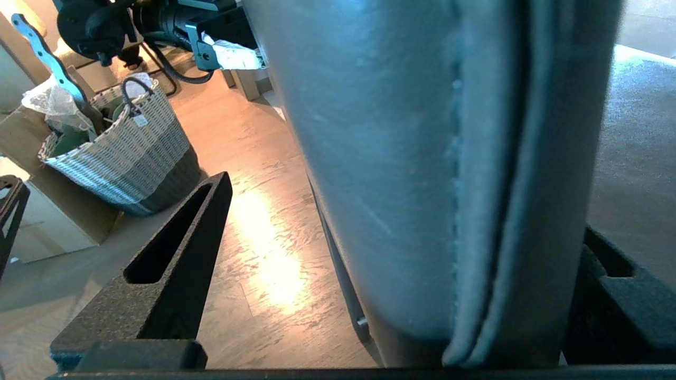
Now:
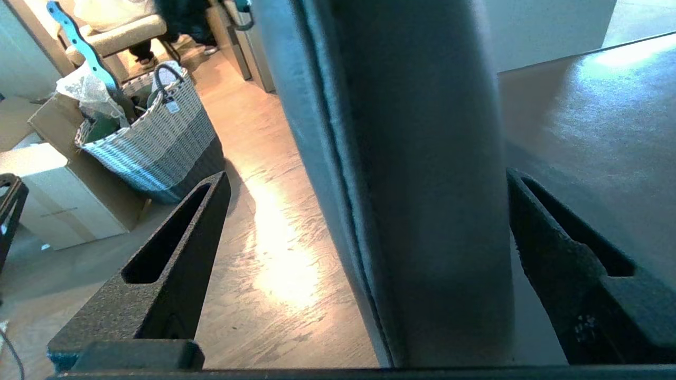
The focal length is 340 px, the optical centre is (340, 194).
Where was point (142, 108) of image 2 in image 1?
[111, 121]
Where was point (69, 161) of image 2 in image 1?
[31, 176]
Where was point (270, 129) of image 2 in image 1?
[248, 139]
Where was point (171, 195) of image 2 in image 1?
[142, 208]
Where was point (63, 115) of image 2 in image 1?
[26, 129]
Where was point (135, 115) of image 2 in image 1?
[103, 128]
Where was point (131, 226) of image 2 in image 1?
[101, 239]
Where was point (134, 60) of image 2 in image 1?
[123, 66]
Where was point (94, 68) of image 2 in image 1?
[61, 81]
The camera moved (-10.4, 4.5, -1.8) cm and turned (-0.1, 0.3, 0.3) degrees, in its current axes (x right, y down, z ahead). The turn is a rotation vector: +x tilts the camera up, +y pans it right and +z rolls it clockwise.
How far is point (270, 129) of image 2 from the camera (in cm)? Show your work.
Same point in image 1: (248, 139)
Lens distortion: small
Without the rotation = (248, 139) rotated by (0.1, -0.3, -0.3) degrees = (246, 139)
Parallax in x = 246 − 270 = -24 px
Pixels from centre = 246 − 340 = -94 px
Depth = (focal length × move right − pixels from centre × move ahead) / parallax = (340 × (-10.4) − (-94) × (-1.8)) / (-24) = (-3536 − 169.2) / (-24) = -3705.2 / (-24) = 154.4 cm
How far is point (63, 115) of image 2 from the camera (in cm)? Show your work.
Same point in image 1: (26, 129)
Lens distortion: small
Without the rotation = (26, 129) rotated by (0.1, -0.3, -0.3) degrees = (22, 130)
Parallax in x = 22 − 63 = -41 px
Pixels from centre = 22 − 340 = -318 px
Depth = (focal length × move right − pixels from centre × move ahead) / parallax = (340 × (-10.4) − (-318) × (-1.8)) / (-41) = (-3536 − 572.4) / (-41) = -4108.4 / (-41) = 100.2 cm
